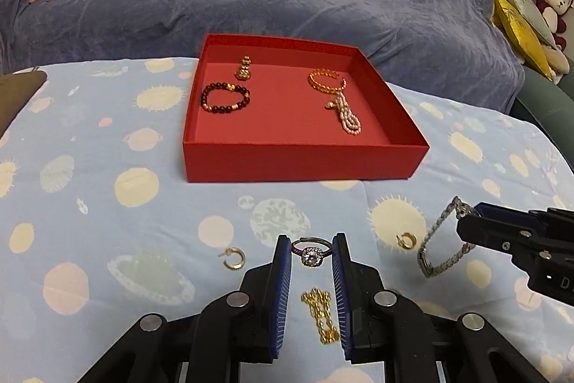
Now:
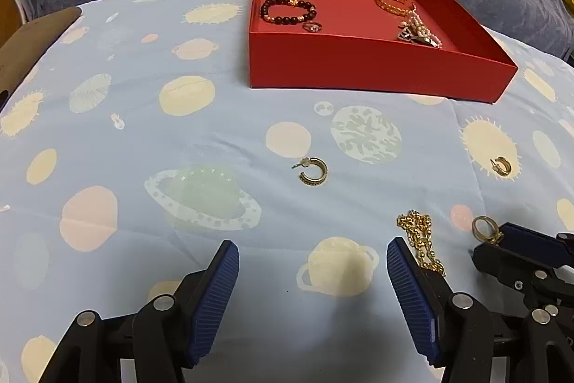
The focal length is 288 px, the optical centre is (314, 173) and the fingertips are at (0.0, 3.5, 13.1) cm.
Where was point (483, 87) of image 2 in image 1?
[396, 167]
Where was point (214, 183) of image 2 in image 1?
[159, 267]
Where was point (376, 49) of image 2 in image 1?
[293, 150]
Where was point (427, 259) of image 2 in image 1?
[326, 327]
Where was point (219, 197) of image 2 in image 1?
[164, 278]
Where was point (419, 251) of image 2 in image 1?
[319, 320]
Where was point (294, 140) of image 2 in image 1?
[220, 232]
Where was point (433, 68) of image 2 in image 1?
[346, 159]
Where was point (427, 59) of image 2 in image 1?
[340, 153]
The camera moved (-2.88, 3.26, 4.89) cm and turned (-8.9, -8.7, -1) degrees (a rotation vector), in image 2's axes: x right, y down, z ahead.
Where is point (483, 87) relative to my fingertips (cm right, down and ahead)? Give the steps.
Match in image 1: (396, 167)
Lens distortion: too large to triangulate
Depth by eye: about 22.7 cm
Right of the camera: about 15.8 cm
Down from the camera: about -8.1 cm
Offset = (right, down, depth) - fingertips = (15.8, -8.1, 22.7) - (0.0, 3.5, 13.1) = (15.8, -11.6, 9.6) cm
Between the fingers? no
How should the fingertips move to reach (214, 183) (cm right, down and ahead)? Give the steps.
Match in image 1: (159, 267)
Lens distortion: too large to triangulate
Depth by eye: about 16.2 cm
Right of the camera: about -5.9 cm
Down from the camera: about 0.5 cm
Offset = (right, down, depth) - fingertips = (-5.9, 0.5, 16.2) - (0.0, 3.5, 13.1) = (-5.9, -3.0, 3.1) cm
Between the fingers? no
